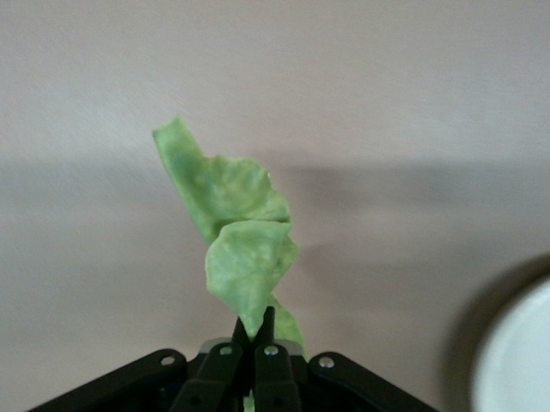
Looking through the camera, the leaf located at <241, 233> is about 5.2 inches away.
Looking through the camera, the spot at <224, 263> is about 5.2 inches away.
The estimated depth of the spot at <353, 312> from the camera is 9.9 inches.
The direct distance between the spot at <203, 190> and the leaf located at <241, 233> works out to 0.9 inches.
In camera coordinates, the spot at <405, 44> has a depth of 8.7 inches.
Out of the spot at <203, 190> and the spot at <303, 17>, the one further from the camera is the spot at <303, 17>.
